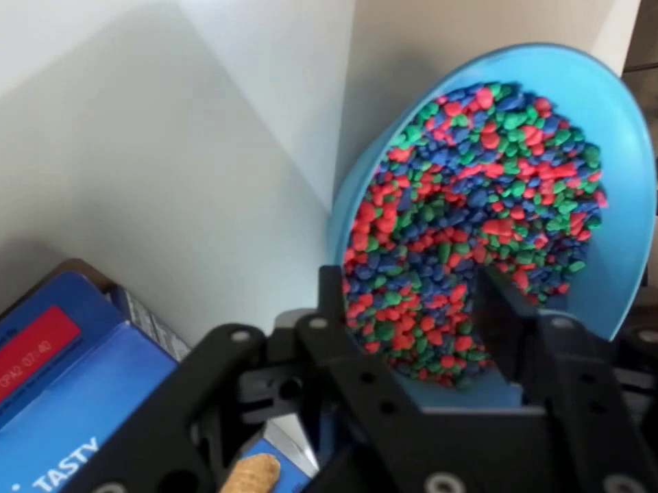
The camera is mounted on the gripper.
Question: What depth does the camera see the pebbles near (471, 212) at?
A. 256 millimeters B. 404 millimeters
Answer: A

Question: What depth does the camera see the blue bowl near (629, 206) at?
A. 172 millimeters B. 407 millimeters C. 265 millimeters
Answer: C

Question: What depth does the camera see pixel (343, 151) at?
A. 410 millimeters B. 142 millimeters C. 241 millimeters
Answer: C

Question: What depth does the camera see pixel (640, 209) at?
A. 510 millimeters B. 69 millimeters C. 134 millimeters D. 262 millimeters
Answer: D

